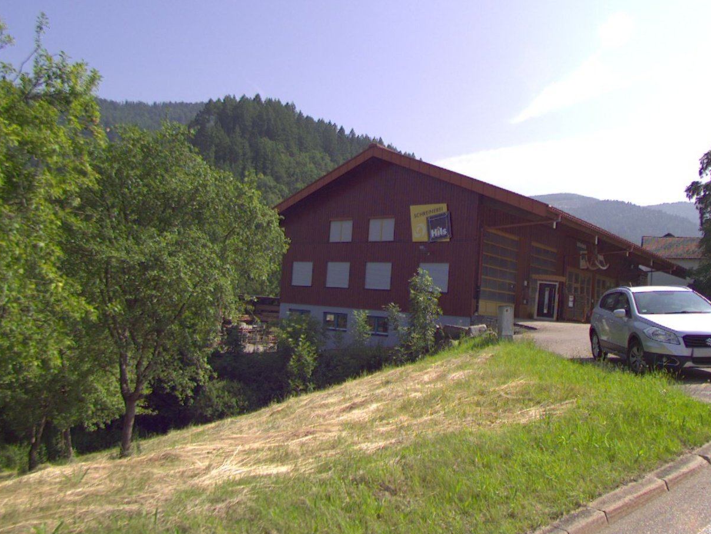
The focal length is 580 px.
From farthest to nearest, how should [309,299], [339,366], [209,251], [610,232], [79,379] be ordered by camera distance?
[309,299] → [610,232] → [339,366] → [79,379] → [209,251]

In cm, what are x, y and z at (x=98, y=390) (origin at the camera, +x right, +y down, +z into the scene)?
(-684, 316, 1543)

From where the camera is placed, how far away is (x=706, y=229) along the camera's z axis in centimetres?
5725

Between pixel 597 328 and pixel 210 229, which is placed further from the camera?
pixel 597 328

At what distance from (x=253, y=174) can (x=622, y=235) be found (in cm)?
2856

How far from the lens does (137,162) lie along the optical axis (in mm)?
13459

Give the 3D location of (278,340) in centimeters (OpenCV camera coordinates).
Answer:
(-366, 332, 2752)

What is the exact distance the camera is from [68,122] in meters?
5.99

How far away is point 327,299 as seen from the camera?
35.9 metres

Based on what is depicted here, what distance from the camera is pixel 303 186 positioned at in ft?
119

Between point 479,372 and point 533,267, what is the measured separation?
27.0 m

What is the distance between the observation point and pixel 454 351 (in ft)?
55.5

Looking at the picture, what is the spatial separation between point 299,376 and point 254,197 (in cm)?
1465

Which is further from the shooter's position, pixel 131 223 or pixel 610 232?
pixel 610 232

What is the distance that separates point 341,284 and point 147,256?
25.0m

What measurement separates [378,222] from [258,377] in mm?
11080

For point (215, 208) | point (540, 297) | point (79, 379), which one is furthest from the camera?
point (540, 297)

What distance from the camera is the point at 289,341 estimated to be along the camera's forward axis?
2686 centimetres

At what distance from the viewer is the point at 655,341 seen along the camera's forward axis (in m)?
9.89

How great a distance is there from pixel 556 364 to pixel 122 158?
9.09 metres

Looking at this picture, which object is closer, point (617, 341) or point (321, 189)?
point (617, 341)

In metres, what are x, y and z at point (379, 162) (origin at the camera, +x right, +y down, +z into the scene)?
(1.35, -5.81, 34.11)

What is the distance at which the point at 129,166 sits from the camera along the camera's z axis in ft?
40.5
